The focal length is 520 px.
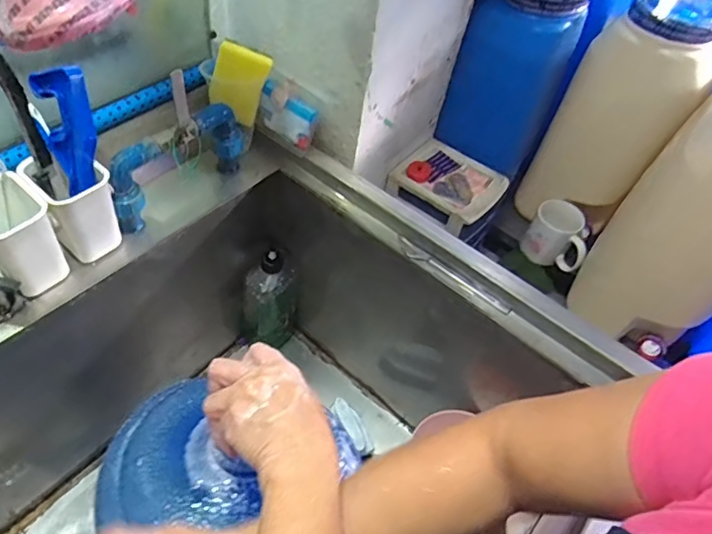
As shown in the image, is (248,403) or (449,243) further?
(449,243)

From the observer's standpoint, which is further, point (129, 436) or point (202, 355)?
point (202, 355)

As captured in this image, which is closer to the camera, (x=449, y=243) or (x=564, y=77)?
(x=449, y=243)

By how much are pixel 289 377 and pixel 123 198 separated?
1.124ft

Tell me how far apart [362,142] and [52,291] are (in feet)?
1.506

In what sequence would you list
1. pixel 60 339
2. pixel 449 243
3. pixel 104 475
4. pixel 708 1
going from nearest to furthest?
pixel 104 475, pixel 449 243, pixel 708 1, pixel 60 339

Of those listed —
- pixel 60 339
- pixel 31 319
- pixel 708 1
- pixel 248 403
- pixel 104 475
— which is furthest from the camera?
pixel 60 339

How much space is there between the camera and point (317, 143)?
2.621ft

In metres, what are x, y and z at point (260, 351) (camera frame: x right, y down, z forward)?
(-0.084, 0.074, 0.456)

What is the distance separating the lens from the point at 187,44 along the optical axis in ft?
2.399

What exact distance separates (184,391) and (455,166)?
2.054ft

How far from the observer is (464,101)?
96.9 cm

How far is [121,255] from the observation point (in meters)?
0.653

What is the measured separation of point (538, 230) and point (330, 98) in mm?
503

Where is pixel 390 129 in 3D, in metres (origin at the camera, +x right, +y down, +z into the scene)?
(0.054, -0.217, 0.824)

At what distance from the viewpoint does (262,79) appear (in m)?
0.696

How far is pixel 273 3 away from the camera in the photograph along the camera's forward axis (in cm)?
68.6

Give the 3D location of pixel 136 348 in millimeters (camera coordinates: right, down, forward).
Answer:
(-397, 146, 926)

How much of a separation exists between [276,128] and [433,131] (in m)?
0.334

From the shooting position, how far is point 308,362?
1.053 metres

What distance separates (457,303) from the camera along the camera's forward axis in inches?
27.22

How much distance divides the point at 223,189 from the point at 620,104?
0.703 m

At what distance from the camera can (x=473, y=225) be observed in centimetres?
89.8
